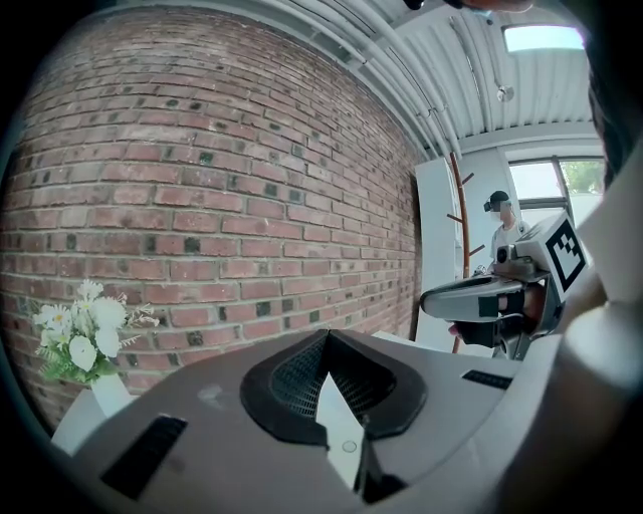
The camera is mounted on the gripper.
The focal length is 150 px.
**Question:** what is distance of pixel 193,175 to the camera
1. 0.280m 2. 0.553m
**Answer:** 1.

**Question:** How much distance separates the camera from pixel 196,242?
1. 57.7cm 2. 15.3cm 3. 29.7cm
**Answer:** 3.

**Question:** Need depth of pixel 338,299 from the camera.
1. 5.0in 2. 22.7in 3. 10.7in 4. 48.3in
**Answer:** 2.

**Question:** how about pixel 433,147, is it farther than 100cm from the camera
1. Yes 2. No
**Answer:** 1.

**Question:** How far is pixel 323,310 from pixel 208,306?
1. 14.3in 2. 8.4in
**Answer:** 1.

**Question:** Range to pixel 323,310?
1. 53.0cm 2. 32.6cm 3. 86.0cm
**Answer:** 1.

